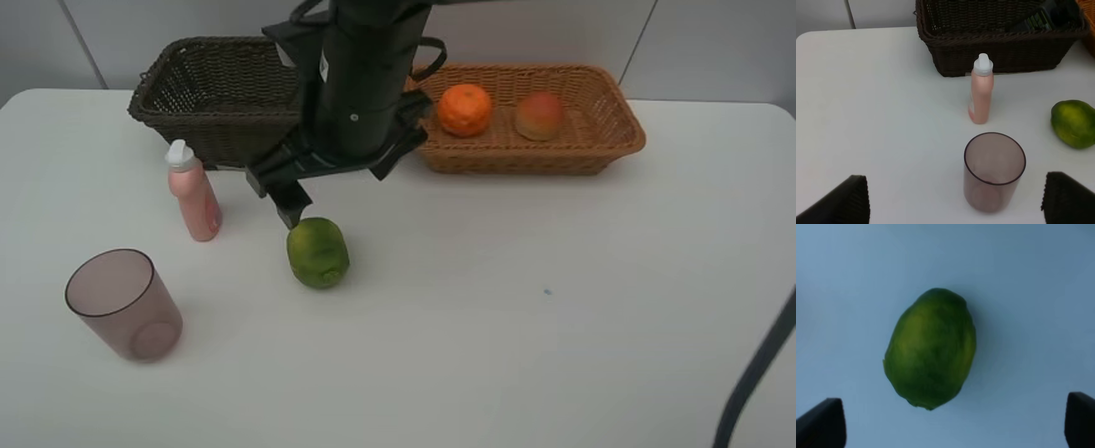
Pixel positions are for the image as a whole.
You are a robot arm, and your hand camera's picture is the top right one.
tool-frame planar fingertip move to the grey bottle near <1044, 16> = Right 16.1 cm; up 3.8 cm.
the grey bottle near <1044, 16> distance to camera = 48.1 cm.
